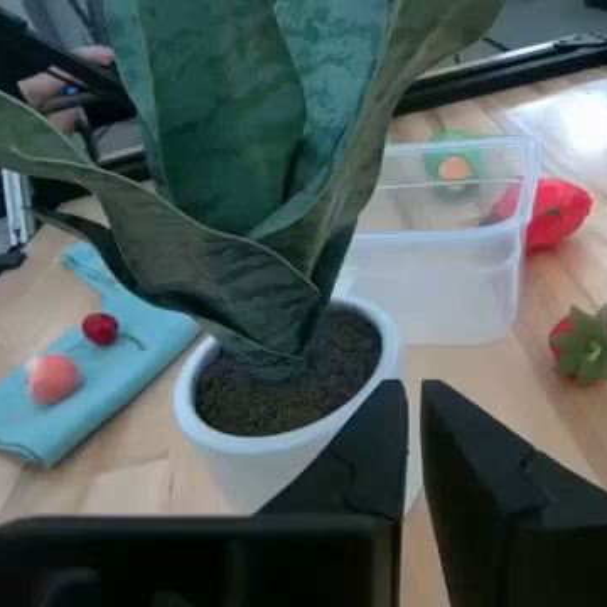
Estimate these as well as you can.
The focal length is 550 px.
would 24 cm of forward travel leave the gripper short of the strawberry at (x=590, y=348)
No
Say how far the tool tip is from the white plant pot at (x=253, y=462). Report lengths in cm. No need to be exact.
10
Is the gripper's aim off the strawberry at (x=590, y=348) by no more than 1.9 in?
No
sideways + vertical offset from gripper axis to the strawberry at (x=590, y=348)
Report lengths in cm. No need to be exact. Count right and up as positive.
(10, -6)
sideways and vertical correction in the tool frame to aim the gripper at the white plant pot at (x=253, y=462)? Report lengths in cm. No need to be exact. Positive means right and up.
(-5, -6)
